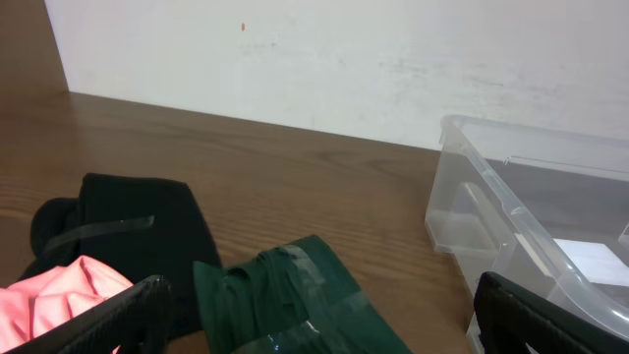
<question>Tell me which is closer to the gripper's fingertips, the green cloth located at (285, 304) or the pink garment located at (69, 289).</question>
<answer>green cloth</answer>
<question>In this wrist-camera shot, is the container located at (527, 214) to the right or the left of the pink garment located at (69, 289)?</question>
<answer>right</answer>
<question>To put the pink garment located at (69, 289) at the container located at (527, 214), which way in the frame must it move? Answer with up or down.</question>
<answer>up</answer>
<question>Would the gripper's fingertips pass the container located at (527, 214) on a forward move of 9 inches?</question>
<answer>yep</answer>
